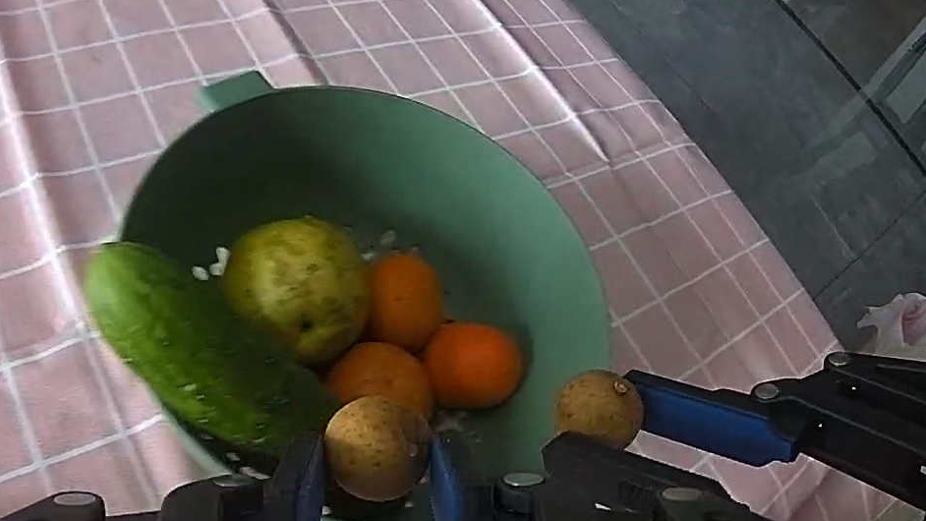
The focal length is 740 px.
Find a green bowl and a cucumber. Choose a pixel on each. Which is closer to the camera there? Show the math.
Green bowl: pixel (389, 167), depth ~ 34.3 cm
Cucumber: pixel (214, 367), depth ~ 20.6 cm
Depths: 20.6 < 34.3
Closer: cucumber
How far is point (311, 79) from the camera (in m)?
0.42
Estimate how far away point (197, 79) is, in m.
0.40
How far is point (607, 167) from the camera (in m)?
0.46
